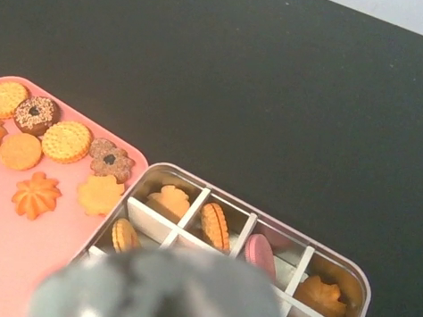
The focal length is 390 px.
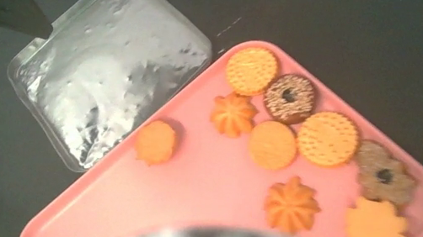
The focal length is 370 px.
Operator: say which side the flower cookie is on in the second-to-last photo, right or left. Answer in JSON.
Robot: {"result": "left"}
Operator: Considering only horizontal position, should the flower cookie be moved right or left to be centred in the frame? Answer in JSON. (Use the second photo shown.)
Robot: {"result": "left"}
